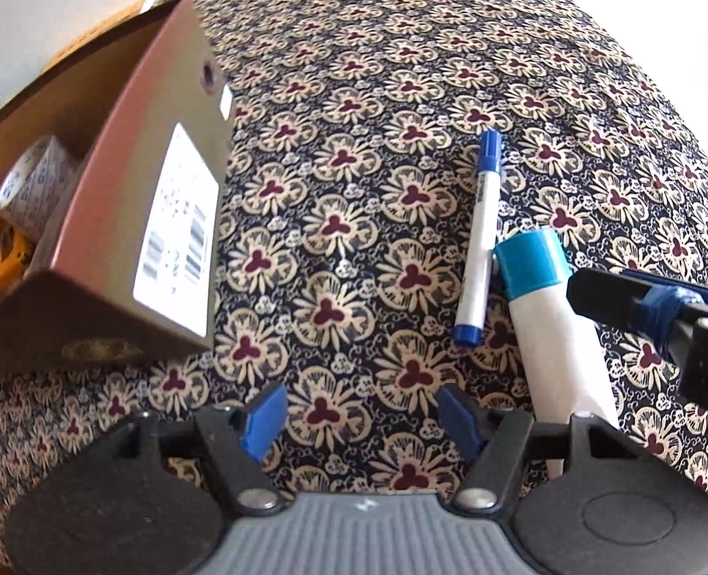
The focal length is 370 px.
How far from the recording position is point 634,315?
9.0cm

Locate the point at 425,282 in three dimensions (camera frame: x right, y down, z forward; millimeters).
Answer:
(37, -3, 188)

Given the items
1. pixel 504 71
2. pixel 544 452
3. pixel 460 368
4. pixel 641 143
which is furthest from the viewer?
pixel 504 71

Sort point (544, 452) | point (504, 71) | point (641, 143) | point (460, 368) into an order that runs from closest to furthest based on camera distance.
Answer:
point (544, 452)
point (460, 368)
point (641, 143)
point (504, 71)

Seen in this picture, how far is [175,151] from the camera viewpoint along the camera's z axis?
164mm

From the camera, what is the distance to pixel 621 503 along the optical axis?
0.157 feet

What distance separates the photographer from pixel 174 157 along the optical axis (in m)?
0.163

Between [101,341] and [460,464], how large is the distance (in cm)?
17.4

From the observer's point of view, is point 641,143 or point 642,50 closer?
point 641,143

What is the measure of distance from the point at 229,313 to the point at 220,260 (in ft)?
0.111

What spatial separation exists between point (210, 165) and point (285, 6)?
0.864 feet

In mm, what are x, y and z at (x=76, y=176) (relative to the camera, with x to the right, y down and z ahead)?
(-226, -92, 230)

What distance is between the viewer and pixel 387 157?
21.9 centimetres

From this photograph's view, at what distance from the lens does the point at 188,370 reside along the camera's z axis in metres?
0.190

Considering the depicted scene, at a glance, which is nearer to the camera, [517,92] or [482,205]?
[482,205]

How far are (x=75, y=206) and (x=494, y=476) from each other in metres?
0.142

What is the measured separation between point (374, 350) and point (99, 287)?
127 millimetres

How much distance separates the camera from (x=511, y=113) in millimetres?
221

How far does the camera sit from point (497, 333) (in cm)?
17.4

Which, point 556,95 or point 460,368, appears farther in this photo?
point 556,95

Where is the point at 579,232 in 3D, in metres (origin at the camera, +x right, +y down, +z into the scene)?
(0.129, -0.033, 0.185)

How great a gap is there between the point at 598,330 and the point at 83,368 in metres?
0.304

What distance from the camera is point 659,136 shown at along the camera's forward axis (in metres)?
0.200
